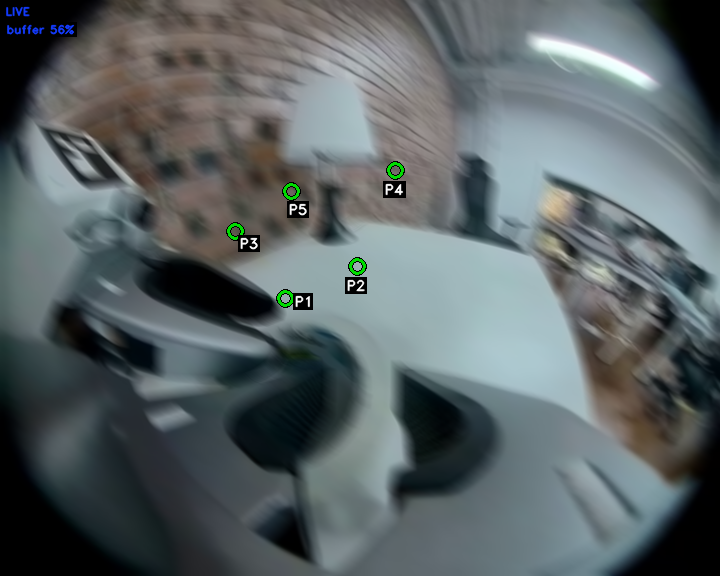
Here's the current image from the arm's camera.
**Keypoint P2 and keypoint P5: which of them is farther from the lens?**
keypoint P5

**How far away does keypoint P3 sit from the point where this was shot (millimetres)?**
315

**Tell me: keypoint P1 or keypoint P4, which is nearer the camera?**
keypoint P1

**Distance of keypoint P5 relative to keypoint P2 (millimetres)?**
294

